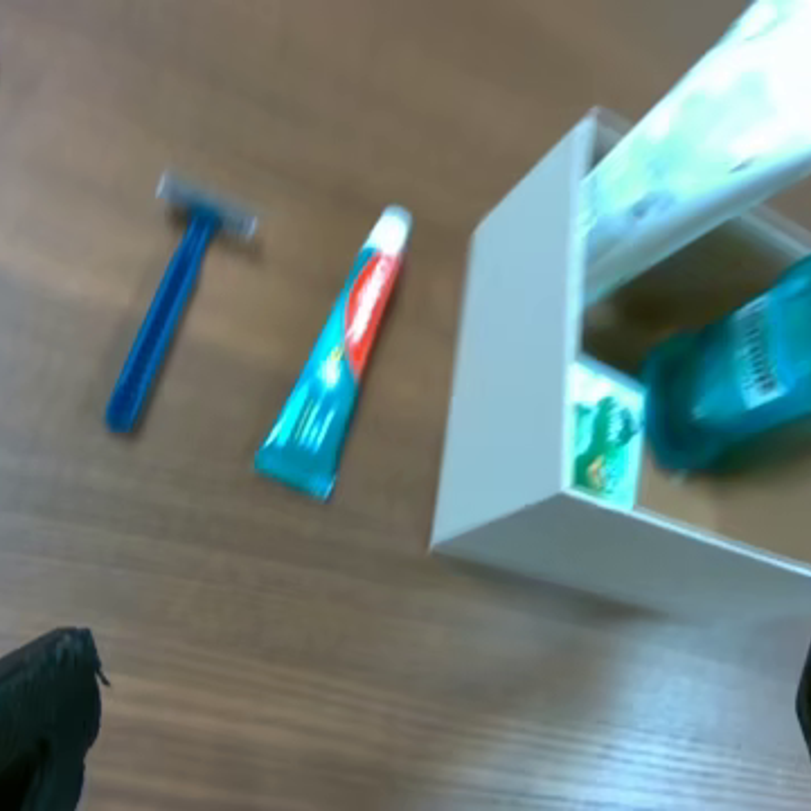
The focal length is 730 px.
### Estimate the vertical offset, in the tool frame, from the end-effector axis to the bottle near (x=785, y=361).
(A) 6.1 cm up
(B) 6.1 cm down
B

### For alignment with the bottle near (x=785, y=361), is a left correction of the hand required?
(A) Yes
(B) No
B

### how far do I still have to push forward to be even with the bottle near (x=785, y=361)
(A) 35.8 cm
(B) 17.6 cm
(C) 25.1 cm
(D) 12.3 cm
C

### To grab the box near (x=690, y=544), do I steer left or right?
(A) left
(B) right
B

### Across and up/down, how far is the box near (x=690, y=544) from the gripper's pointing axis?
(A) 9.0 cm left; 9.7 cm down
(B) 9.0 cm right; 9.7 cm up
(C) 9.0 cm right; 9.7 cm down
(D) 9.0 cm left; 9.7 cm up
C

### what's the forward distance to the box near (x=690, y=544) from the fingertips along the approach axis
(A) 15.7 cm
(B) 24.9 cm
A

